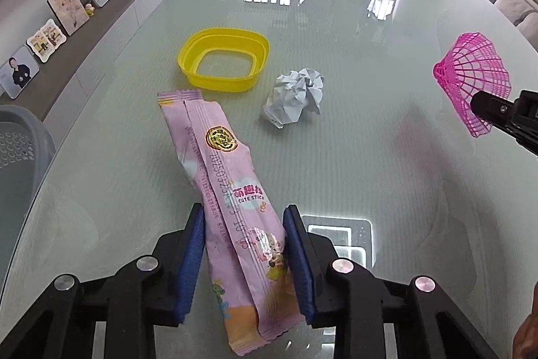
**will need to grip the crumpled white paper ball, how wide is it
[A] 5 mm [B] 47 mm [C] 22 mm [D] 10 mm**
[B]

**So how far is the crumpled white paper ball near [295, 100] from the pink foil snack wrapper near [231, 214]?
[A] 871 mm [B] 429 mm [C] 212 mm [D] 104 mm**
[D]

